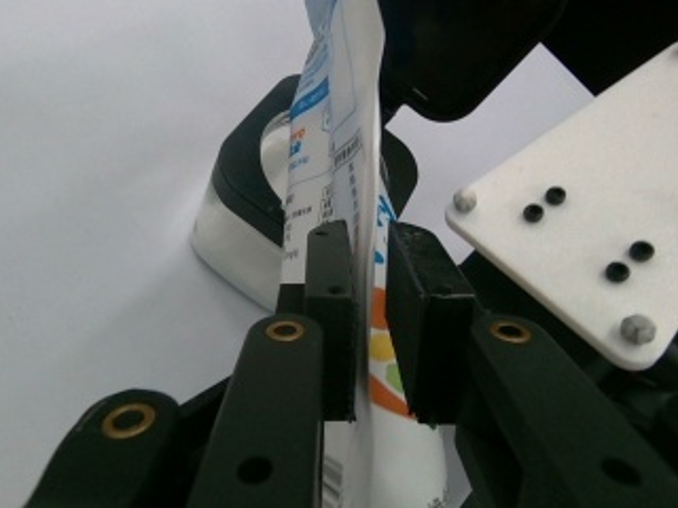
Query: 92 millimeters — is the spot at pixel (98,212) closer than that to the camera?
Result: no
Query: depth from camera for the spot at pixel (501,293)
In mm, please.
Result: 121
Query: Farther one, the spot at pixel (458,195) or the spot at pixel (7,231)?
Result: spot at pixel (7,231)
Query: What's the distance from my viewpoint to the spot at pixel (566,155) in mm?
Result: 112
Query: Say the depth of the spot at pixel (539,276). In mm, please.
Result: 100
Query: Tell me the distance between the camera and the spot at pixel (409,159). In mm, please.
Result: 207
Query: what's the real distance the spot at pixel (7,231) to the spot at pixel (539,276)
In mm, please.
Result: 218
